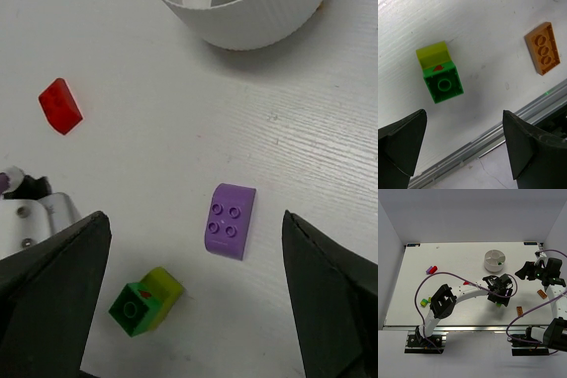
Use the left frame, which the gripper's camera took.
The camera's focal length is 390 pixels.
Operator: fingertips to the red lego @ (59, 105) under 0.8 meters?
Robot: Yep
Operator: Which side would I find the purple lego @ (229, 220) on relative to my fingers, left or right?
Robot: Right
